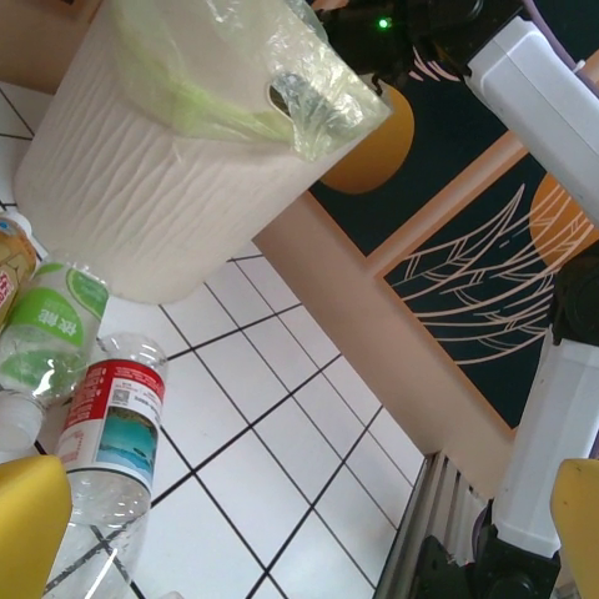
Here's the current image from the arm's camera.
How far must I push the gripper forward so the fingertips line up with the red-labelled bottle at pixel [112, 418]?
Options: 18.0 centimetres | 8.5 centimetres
18.0 centimetres
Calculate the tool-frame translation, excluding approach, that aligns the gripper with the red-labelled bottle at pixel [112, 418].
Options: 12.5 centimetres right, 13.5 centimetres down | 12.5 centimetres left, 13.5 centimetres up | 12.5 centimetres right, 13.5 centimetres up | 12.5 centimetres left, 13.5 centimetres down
12.5 centimetres left, 13.5 centimetres down
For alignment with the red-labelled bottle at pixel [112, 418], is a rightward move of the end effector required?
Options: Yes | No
No
